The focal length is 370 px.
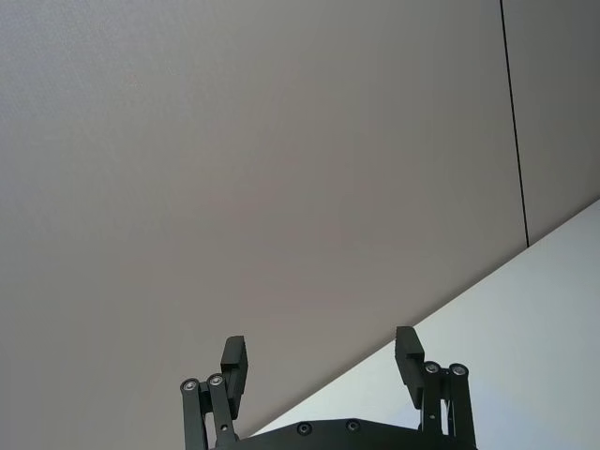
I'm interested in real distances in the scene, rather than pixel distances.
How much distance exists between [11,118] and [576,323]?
0.531 meters

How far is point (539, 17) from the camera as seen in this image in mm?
496

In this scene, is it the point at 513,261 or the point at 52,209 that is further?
the point at 513,261

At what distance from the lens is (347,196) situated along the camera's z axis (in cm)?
38.8

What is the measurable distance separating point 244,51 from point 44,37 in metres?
0.142

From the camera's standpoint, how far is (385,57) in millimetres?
385

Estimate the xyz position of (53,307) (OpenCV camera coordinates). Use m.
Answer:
(-0.185, 0.065, 0.273)

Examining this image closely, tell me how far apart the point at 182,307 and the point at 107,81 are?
189mm

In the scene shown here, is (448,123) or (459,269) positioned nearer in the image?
(448,123)

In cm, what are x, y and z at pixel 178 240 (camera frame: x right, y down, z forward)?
(-10.3, 1.8, 31.0)

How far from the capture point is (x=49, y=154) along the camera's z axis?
0.845 feet

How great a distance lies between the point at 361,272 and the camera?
0.412 metres

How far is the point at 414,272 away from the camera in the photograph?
17.85 inches

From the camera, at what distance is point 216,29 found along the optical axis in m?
0.299

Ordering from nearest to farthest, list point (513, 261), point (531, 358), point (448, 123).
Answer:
point (531, 358) < point (448, 123) < point (513, 261)

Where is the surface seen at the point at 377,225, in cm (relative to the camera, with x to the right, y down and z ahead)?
(8.5, 0.7, 41.3)

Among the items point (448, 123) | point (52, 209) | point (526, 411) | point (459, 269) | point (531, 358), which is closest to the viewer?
point (52, 209)

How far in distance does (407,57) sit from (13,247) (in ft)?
1.305

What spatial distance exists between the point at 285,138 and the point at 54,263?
212 mm

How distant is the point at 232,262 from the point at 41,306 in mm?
147

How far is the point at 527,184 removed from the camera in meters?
0.541

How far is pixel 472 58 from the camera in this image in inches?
17.60
